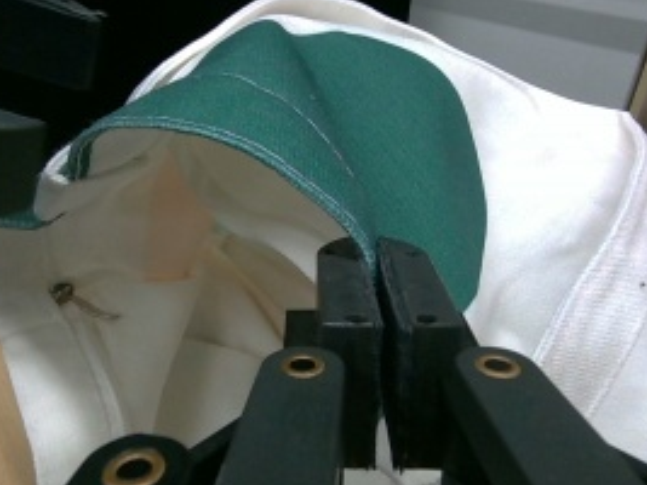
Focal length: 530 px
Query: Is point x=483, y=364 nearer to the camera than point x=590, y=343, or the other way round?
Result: point x=483, y=364
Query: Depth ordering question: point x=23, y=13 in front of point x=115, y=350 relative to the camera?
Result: Yes
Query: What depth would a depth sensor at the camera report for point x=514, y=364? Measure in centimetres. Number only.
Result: 7.1
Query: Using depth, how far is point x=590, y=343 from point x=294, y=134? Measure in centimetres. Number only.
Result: 11.2
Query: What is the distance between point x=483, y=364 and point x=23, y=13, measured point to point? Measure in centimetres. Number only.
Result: 15.3
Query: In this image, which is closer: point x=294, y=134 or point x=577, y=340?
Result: point x=294, y=134
